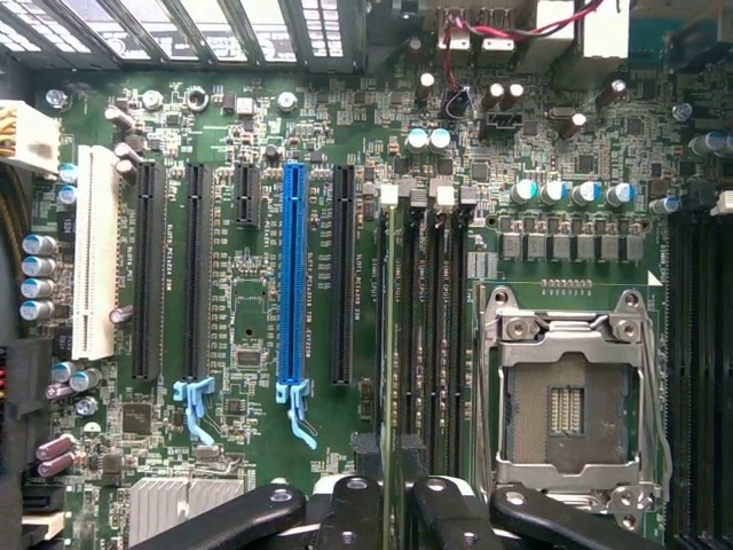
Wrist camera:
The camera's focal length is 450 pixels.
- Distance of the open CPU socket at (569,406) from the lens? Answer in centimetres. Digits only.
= 19
